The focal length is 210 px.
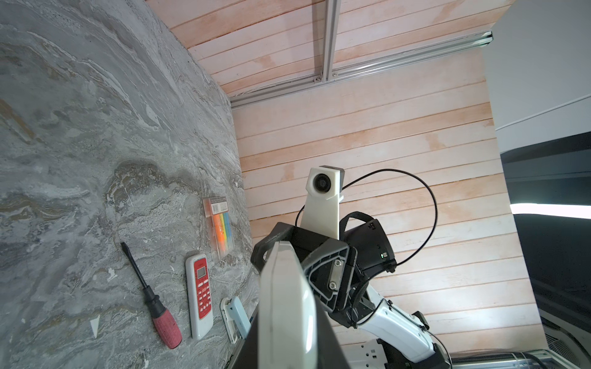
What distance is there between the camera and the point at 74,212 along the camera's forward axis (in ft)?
0.717

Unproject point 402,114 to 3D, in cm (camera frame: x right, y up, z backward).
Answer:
(42.7, 26.7, -78.1)

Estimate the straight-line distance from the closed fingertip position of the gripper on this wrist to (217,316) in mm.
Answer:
442

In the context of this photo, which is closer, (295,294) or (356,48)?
(295,294)

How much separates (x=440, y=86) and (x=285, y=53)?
23.12 inches

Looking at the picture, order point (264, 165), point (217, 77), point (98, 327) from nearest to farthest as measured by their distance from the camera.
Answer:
point (98, 327) → point (217, 77) → point (264, 165)

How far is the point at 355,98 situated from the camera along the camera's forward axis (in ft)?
2.620

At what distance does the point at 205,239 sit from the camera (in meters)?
0.457

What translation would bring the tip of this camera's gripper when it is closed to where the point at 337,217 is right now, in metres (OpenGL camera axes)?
(0.057, 0.021, -0.146)

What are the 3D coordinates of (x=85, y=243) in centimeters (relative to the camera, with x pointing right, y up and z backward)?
(-22.1, -5.4, -22.4)

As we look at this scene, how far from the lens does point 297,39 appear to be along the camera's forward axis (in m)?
0.612

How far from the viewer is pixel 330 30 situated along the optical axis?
546 mm

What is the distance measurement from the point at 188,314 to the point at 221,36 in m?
0.607

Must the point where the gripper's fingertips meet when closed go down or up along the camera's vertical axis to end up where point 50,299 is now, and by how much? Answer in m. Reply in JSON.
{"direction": "down", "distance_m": 0.043}

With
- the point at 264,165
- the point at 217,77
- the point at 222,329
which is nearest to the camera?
the point at 222,329

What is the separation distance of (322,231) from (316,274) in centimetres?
5.4

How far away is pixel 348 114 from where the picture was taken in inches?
31.50

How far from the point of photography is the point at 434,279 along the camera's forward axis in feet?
2.474

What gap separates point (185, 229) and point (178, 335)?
0.162m

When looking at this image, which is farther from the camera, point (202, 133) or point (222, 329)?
point (202, 133)

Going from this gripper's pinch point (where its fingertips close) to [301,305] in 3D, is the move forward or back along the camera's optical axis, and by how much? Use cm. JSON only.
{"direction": "back", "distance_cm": 3.5}

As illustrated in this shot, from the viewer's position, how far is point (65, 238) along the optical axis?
0.207 metres

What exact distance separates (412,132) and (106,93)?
868 mm

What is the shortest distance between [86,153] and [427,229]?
927 millimetres

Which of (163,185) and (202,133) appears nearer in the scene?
(163,185)

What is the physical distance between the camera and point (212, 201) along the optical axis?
1.572 feet

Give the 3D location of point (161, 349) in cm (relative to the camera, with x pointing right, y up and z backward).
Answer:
(-18.3, -21.4, -29.7)
